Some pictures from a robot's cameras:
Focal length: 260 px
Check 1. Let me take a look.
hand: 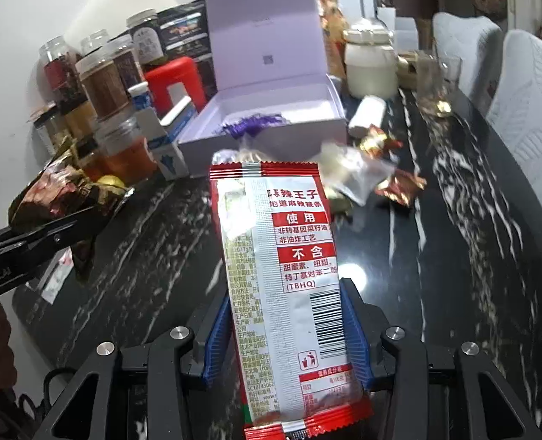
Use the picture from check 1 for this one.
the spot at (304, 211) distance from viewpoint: 4.9 inches.
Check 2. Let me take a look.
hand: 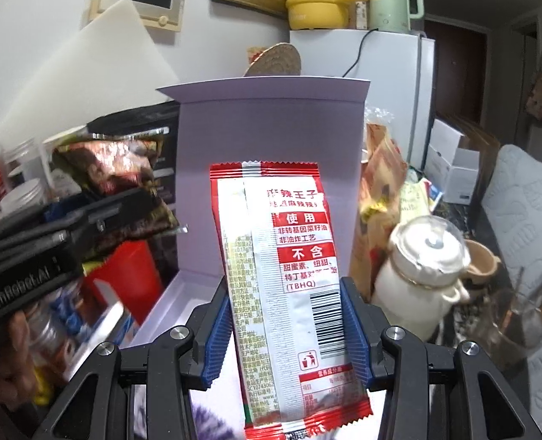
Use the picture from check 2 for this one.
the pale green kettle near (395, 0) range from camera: 21.9 inches.
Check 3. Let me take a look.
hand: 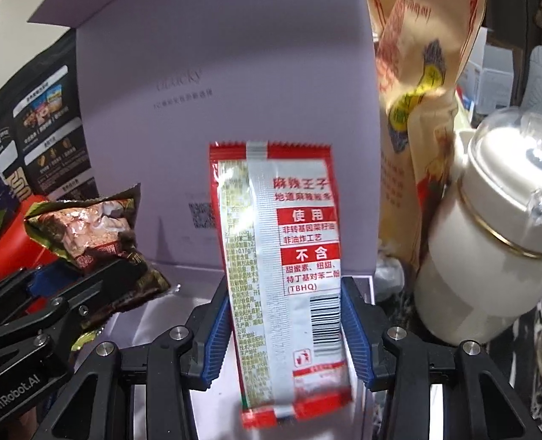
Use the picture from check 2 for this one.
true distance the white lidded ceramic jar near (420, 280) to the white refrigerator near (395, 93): 29.3 inches.
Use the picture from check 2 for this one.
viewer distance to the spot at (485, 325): 7.5 inches.
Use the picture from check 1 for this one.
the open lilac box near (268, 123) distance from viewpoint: 12.0 inches.
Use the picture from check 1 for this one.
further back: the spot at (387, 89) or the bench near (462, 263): The spot at (387, 89).
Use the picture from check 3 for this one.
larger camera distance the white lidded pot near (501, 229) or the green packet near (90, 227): The green packet.
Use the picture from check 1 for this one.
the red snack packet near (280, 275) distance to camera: 4.2 inches.
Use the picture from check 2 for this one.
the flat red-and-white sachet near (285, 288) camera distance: 4.1 inches.
